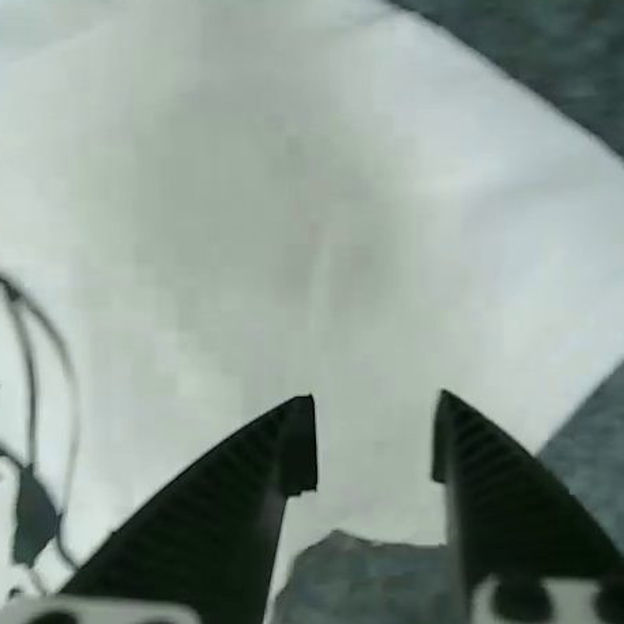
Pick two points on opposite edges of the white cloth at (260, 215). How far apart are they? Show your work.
Physical size ≈ 17.5 cm
Endpoints: (36, 438), (444, 33)
Apparent size = sqrt((444 - 36)^2 + (438 - 33)^2) = 575 px
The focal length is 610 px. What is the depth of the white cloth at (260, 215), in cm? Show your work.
Depth = focal length * physical size / apparent size = 610 * 17.5 / 575 = 18.6 cm
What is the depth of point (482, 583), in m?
0.080
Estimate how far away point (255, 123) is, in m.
0.175
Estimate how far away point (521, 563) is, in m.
0.083
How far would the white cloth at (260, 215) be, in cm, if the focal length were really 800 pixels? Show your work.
Depth = focal length * physical size / apparent size = 800 * 17.5 / 575 = 24.3 cm
